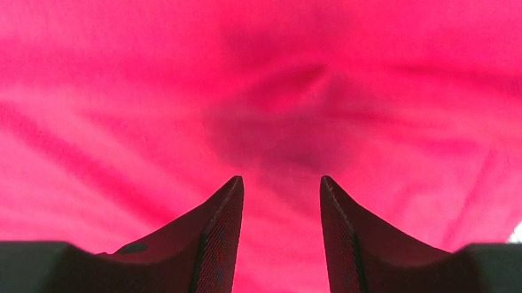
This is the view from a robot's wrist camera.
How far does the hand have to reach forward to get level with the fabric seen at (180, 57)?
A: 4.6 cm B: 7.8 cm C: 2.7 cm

C: 2.7 cm

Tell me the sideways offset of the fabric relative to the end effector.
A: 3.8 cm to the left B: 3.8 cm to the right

A: 3.8 cm to the left

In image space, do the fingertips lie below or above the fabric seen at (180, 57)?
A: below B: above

A: below

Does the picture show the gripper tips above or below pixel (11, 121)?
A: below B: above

A: below

